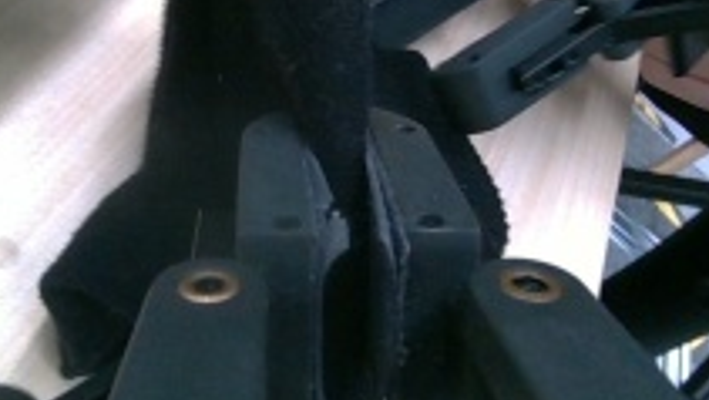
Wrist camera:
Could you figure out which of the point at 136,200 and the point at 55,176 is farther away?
Of the point at 136,200 and the point at 55,176, the more remote from the camera is the point at 55,176.

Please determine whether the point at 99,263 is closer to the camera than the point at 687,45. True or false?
True.

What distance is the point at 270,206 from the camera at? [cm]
The distance from the camera to the point at 270,206 is 8.2 centimeters.

